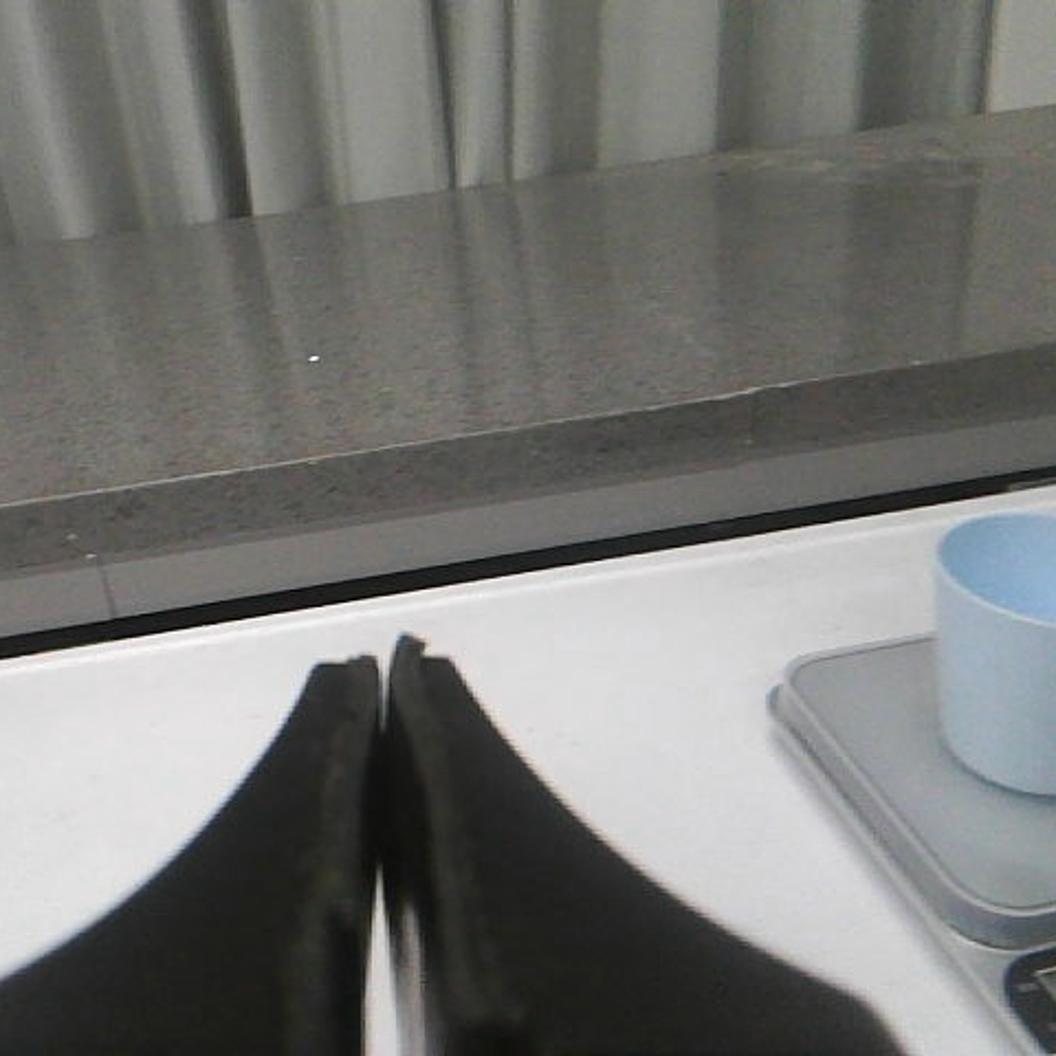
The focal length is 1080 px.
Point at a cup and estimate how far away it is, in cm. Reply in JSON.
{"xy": [1006, 566], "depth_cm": 40.3}
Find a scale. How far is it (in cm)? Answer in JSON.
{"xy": [982, 856], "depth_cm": 37.0}
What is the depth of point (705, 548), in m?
0.637
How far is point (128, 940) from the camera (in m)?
0.066
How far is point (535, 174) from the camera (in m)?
1.170
